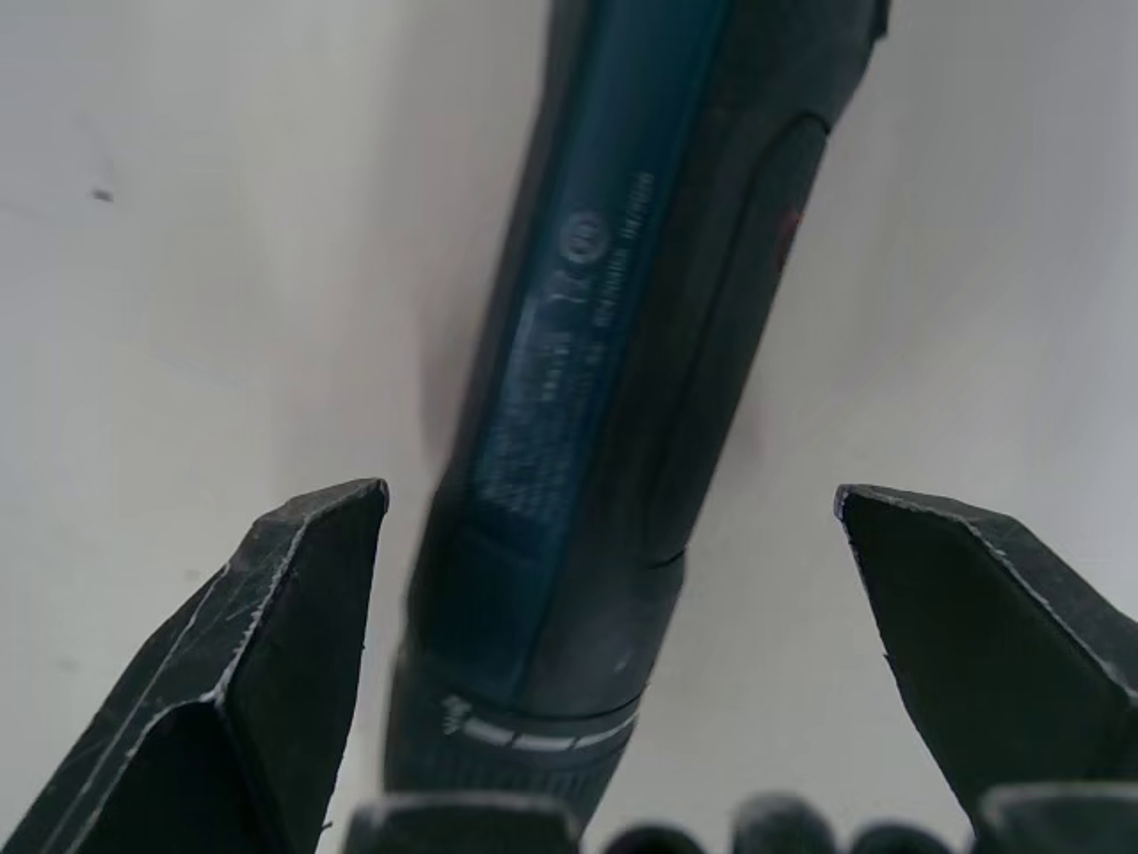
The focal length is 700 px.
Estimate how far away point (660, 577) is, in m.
0.090
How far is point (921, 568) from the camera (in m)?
0.082
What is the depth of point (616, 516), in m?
0.083
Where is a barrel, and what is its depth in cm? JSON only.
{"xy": [607, 390], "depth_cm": 7.8}
